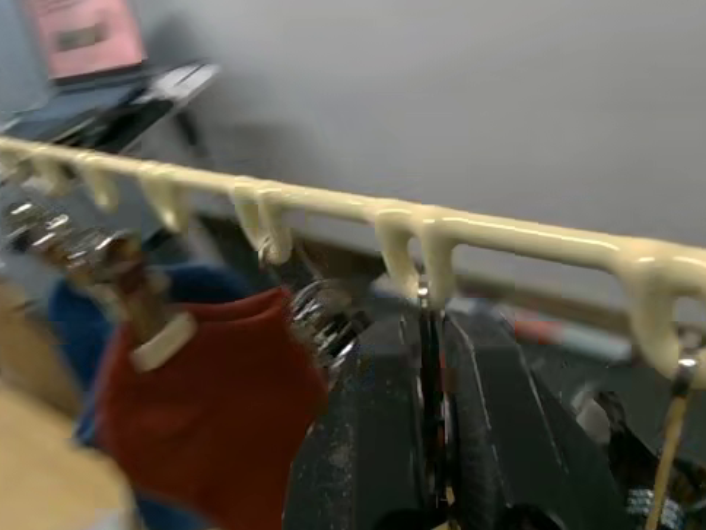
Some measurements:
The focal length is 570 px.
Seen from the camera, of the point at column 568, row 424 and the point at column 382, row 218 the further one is the point at column 382, row 218.
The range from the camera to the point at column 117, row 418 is 192 mm.
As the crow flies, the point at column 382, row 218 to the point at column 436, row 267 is 15 mm.
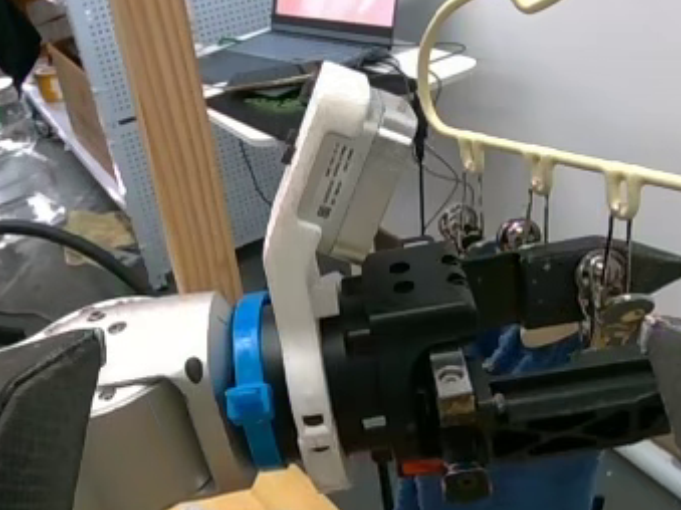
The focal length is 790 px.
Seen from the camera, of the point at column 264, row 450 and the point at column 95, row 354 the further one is the point at column 264, row 450.
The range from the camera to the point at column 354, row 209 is 204 mm.
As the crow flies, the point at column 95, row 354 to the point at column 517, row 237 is 186 mm.
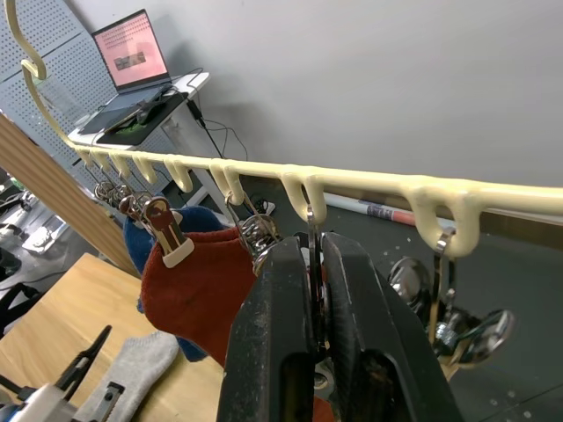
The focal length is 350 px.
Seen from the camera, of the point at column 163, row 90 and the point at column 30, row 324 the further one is the point at column 163, row 90.
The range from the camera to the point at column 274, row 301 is 67 mm.
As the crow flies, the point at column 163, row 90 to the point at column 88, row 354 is 1099 mm.
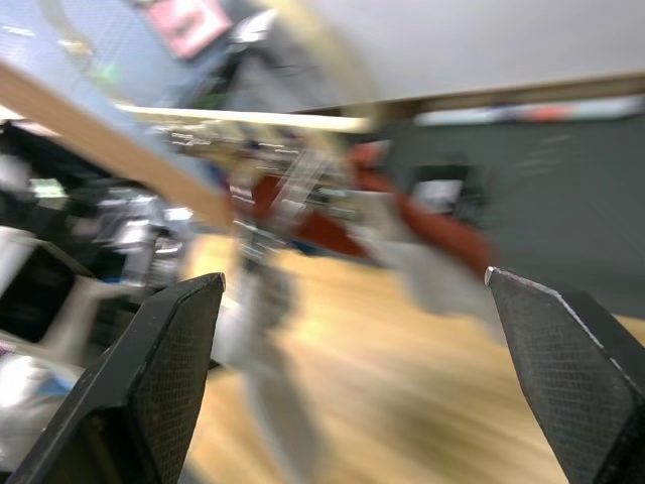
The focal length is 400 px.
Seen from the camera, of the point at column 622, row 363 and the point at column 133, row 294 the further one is the point at column 133, row 294.
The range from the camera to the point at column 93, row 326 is 203 mm.
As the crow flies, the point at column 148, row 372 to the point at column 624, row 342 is 78 mm.
